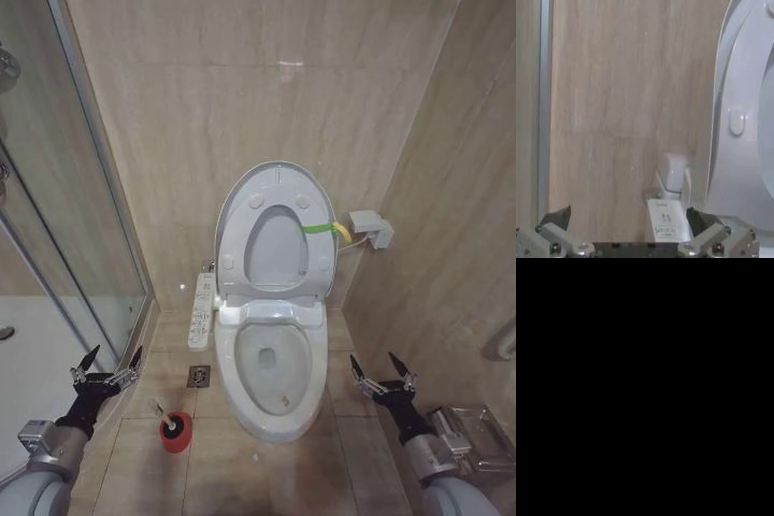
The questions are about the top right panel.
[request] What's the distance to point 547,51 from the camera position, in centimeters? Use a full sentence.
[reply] Measured from the camera, point 547,51 is 73.5 centimeters away.
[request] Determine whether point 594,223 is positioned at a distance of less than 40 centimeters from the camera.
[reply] No
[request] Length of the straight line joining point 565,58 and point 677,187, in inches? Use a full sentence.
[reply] A string stretched from point 565,58 to point 677,187 would measure 18.3 inches.
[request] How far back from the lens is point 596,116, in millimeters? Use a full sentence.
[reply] Along the camera's viewing axis, point 596,116 is 810 millimeters out.
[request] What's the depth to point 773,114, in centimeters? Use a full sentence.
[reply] The z-distance from the camera to point 773,114 is 60.3 centimeters.
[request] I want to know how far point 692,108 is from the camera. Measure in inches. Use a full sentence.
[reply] Looking through the camera, point 692,108 is about 34.2 inches away.
